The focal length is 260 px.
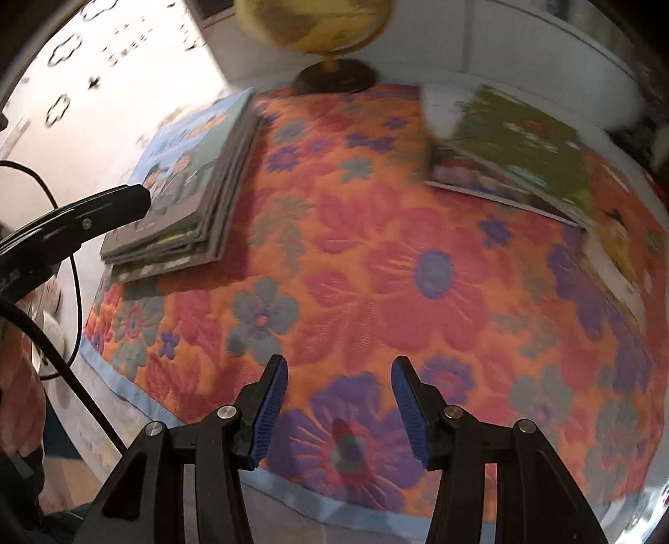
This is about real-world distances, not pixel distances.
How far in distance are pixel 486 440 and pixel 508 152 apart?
25.3 centimetres

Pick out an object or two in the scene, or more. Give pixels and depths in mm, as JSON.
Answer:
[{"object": "green book", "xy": [522, 142], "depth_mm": 187}]

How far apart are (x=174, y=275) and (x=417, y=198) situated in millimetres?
228

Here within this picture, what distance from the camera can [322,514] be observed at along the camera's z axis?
0.422 feet

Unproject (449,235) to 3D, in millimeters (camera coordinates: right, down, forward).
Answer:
(83, -45, 177)

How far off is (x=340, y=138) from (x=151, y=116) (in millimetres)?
703

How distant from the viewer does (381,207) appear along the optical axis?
0.194 metres

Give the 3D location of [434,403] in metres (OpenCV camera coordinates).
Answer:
(0.034, 0.038, 0.081)

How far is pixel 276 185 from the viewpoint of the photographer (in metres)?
0.221

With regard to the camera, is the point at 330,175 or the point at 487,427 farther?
the point at 330,175

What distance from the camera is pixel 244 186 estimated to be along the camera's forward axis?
0.750 feet

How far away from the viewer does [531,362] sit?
0.452 ft

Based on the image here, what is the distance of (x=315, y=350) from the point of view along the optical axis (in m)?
0.167

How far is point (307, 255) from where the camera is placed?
19.1 centimetres

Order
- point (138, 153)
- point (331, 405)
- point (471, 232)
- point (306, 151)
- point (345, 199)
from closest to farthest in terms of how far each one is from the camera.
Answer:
point (331, 405) < point (471, 232) < point (345, 199) < point (306, 151) < point (138, 153)

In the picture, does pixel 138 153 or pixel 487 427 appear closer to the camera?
pixel 487 427

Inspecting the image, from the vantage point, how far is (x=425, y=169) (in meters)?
0.196

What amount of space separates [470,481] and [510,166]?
0.247 metres
